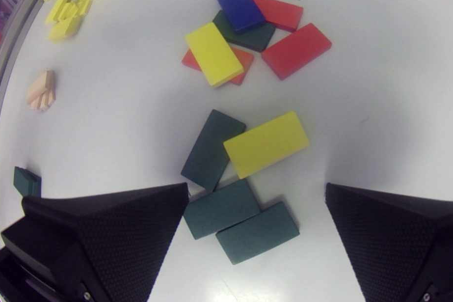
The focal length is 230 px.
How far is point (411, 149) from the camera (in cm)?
12.1
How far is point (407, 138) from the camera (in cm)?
12.2
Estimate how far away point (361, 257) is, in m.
0.073
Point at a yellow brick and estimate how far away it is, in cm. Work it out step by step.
Location: (274, 140)
Edge pixels: (231, 161), (302, 127)
Apparent size = √((302 - 231)² + (161 - 127)²) = 79 px
True size ≈ 4.2 cm
Depth = focal length × true size / apparent size = 230 × 4.2 / 79 = 12.2 cm
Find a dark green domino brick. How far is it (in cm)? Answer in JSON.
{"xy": [252, 237], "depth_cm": 11.2}
